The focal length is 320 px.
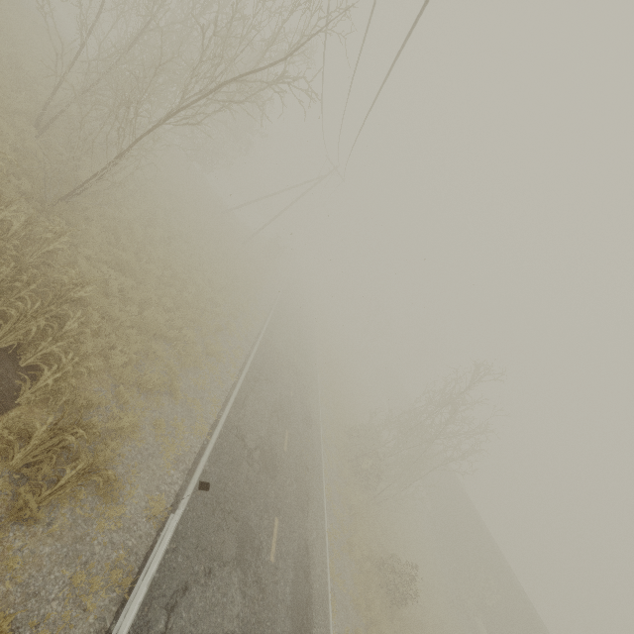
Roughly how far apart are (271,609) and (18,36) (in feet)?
83.2

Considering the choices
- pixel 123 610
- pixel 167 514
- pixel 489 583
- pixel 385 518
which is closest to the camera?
pixel 123 610

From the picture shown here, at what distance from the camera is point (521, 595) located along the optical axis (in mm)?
24250

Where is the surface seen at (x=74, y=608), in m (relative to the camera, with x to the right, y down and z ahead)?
(-4.12, 4.97, 5.40)

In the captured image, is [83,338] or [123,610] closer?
[123,610]

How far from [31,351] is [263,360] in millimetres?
12288

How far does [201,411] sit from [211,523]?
377cm

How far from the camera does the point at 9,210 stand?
749cm

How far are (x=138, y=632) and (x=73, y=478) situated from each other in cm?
313

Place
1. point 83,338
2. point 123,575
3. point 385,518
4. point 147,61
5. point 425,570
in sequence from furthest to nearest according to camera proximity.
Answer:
point 425,570
point 385,518
point 147,61
point 83,338
point 123,575

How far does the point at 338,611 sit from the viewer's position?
1187 centimetres

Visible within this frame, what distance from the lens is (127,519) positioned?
23.0 feet

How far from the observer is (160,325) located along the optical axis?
1178 centimetres

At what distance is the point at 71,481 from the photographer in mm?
5555

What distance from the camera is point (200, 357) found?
1338 centimetres

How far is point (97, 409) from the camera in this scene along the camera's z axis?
788 cm

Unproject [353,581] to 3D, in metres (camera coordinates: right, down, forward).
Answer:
(1.61, 11.75, 14.11)

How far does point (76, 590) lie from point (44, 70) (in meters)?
20.9

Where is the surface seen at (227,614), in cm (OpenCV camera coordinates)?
(-212, 705, 751)

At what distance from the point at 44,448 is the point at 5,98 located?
13085mm

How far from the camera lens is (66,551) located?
5746 millimetres

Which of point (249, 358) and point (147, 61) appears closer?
point (147, 61)

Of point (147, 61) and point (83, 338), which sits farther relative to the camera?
point (147, 61)
